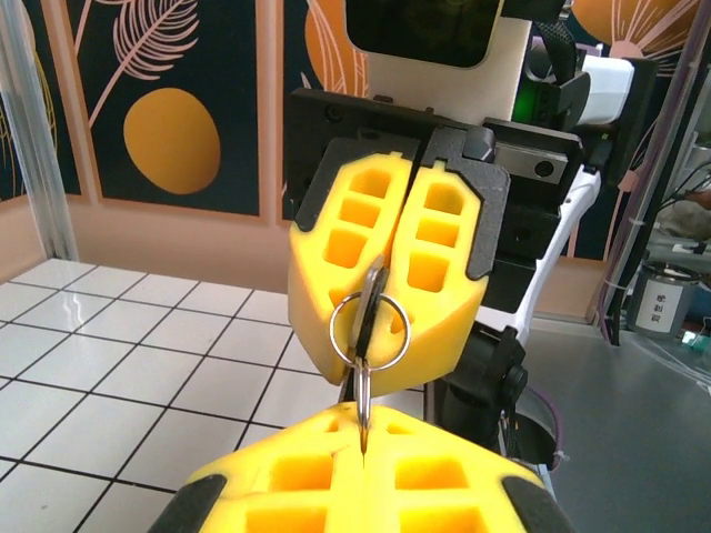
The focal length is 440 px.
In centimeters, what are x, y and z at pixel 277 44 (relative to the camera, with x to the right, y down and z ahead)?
(-11.6, -34.2, 66.6)

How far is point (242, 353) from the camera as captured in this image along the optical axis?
611 millimetres

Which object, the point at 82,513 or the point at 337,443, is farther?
the point at 82,513

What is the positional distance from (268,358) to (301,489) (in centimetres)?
54.8

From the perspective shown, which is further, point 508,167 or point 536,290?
point 536,290

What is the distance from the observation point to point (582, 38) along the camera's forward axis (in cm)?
60.2

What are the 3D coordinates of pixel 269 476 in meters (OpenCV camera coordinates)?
(-0.014, 0.034, 0.071)

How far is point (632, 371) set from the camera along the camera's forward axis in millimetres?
635

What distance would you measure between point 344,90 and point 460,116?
1.810ft

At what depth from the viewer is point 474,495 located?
0.060 metres

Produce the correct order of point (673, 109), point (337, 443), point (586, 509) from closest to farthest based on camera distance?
point (337, 443), point (586, 509), point (673, 109)

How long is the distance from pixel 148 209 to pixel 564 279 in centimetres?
75.5

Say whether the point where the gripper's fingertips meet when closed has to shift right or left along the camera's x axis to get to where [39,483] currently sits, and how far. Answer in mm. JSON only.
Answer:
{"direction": "left", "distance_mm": 298}

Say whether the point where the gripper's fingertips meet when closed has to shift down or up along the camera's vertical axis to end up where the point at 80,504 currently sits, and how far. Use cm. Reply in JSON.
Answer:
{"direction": "down", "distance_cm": 18.1}

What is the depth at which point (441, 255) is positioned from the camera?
0.112 metres

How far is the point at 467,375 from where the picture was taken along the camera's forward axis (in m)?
0.429

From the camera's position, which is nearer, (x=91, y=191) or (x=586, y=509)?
(x=586, y=509)

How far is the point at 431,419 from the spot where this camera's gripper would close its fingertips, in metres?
0.462

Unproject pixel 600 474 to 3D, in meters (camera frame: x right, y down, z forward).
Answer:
(0.266, 0.222, 0.469)

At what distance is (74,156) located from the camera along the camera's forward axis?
793 millimetres

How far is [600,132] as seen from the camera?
1.405 feet

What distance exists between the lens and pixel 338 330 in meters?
0.101

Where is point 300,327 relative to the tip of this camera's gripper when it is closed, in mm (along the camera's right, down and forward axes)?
(-16, -19, 24)

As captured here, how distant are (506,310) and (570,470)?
400 mm

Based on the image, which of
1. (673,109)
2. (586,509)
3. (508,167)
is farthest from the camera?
(673,109)

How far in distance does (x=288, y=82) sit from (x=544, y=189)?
61.8cm

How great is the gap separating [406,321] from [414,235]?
25 mm
